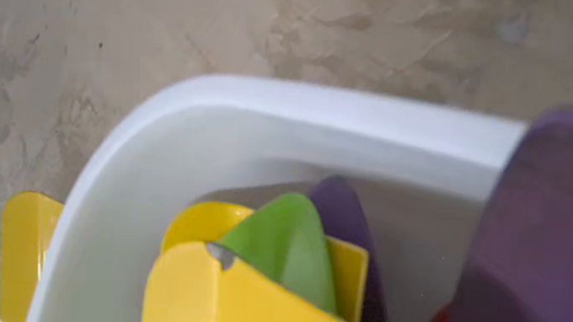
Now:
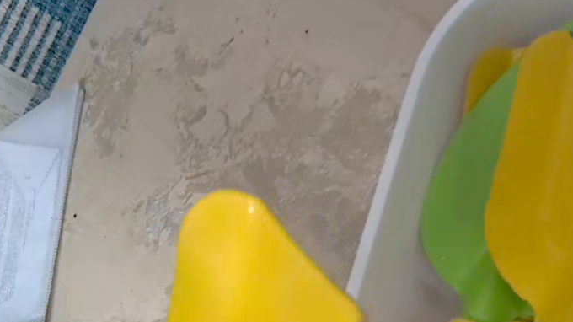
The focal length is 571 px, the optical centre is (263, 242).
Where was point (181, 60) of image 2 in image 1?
out of view
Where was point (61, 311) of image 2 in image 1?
out of view
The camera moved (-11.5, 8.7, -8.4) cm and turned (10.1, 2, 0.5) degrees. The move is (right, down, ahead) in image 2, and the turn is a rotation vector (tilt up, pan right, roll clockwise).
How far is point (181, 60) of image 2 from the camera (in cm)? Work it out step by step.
In image 1: out of view, so can't triangulate
Depth ≈ 44.4 cm
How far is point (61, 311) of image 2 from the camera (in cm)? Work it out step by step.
In image 1: out of view, so can't triangulate
Depth ≈ 45.9 cm
